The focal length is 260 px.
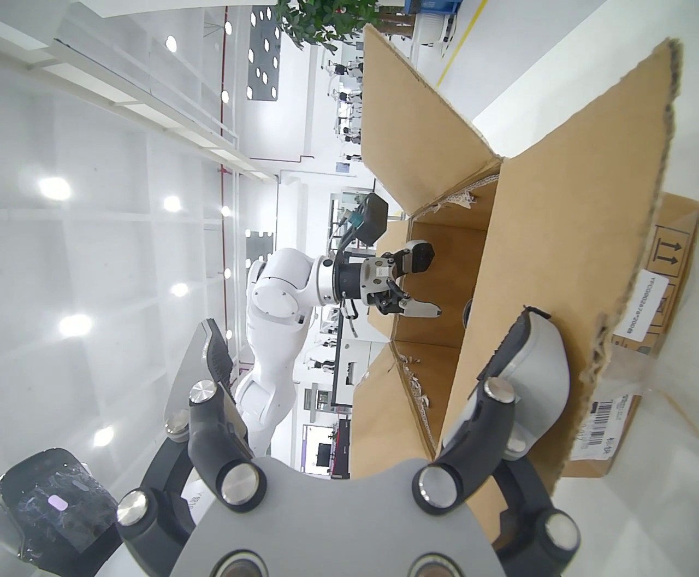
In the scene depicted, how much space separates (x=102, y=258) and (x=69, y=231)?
48.1 cm

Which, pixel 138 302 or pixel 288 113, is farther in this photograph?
pixel 288 113

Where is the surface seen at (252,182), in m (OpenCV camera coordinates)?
(-1.869, -2.273, 5.172)

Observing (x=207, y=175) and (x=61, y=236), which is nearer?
(x=61, y=236)

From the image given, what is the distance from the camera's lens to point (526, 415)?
0.078 m

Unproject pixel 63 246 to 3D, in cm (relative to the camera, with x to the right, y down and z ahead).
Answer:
(-311.6, -59.4, 273.2)

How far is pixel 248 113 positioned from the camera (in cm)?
470.4

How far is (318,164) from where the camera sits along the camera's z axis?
485.3cm

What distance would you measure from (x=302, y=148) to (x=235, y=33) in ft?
7.466

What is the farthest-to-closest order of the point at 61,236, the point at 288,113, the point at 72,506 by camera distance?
the point at 288,113 → the point at 61,236 → the point at 72,506

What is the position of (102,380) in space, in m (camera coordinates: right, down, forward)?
(-3.148, 1.043, 3.342)

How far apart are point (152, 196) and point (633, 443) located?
4879 mm

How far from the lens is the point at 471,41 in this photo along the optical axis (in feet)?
6.362

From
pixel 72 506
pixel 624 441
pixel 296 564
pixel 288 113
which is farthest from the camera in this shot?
pixel 288 113

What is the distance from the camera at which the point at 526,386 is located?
7.7 centimetres

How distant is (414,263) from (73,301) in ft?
13.482

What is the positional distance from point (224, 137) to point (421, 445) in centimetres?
568.4

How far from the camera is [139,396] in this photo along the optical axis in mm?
3892

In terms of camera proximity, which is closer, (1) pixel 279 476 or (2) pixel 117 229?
(1) pixel 279 476

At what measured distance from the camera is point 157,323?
407.1 cm

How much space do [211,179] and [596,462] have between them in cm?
575.9

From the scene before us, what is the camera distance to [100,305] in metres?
3.228

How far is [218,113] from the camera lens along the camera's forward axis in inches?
170.89
